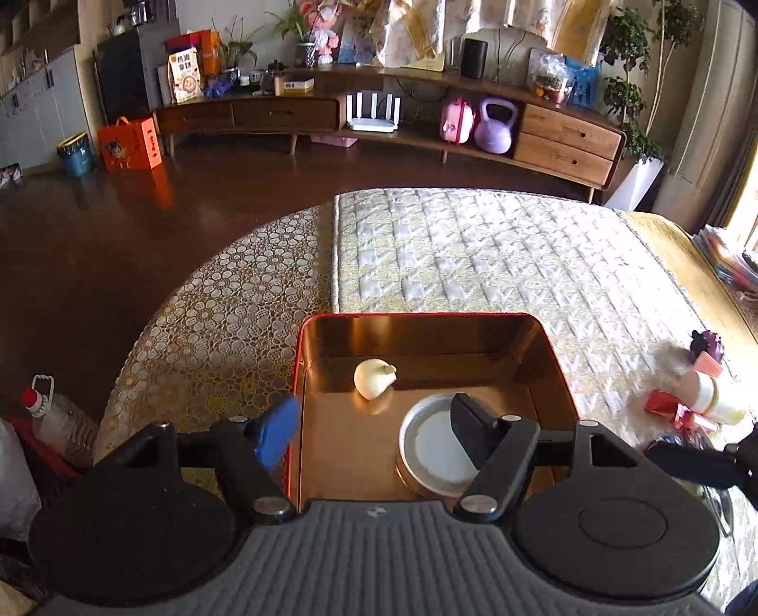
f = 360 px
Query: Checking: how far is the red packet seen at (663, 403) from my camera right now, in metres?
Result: Somewhere near 0.258 m.
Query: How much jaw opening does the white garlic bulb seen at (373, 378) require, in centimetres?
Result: About 3.0 cm.
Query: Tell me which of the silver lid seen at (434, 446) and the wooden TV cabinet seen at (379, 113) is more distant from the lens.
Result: The wooden TV cabinet lies farther out.
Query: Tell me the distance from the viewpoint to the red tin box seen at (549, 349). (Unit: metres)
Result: The red tin box seen at (549, 349) sits about 0.237 m away.
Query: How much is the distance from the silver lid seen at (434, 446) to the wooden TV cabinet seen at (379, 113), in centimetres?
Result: I'd say 176.6 cm.
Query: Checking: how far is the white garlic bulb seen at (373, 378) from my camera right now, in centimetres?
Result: 25.4 cm or so.
